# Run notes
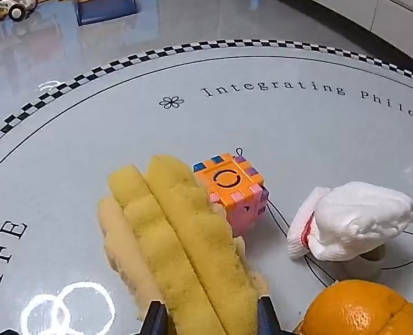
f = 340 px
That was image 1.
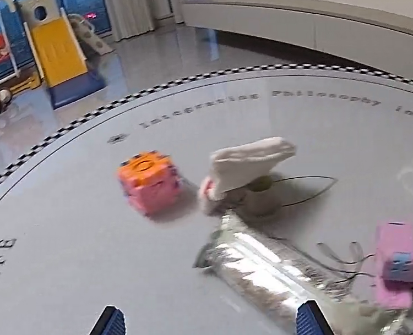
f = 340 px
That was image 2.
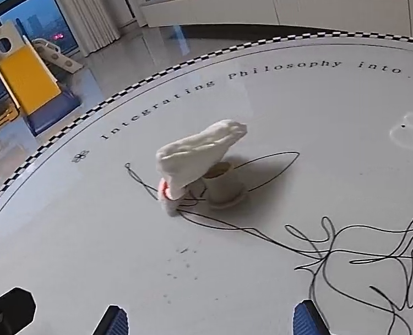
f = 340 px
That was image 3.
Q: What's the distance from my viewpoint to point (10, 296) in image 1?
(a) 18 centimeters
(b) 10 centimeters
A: (a)
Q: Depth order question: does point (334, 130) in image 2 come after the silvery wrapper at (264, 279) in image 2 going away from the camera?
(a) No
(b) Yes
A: (b)
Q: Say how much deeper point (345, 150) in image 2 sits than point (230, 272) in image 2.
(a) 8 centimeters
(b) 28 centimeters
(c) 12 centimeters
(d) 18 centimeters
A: (c)
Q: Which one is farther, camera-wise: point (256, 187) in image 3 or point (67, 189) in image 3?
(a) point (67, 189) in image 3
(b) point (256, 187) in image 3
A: (a)
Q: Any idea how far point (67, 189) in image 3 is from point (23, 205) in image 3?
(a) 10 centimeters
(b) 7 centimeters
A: (b)
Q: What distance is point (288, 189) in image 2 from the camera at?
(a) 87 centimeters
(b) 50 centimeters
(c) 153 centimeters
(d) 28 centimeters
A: (d)
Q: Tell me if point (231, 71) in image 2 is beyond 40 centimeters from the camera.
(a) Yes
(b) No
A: (a)
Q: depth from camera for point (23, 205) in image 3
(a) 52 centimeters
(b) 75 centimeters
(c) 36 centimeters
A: (c)
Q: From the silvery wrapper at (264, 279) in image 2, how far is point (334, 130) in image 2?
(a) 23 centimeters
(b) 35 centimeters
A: (a)
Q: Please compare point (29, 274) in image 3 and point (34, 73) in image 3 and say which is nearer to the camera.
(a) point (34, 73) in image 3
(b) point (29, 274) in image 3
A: (b)
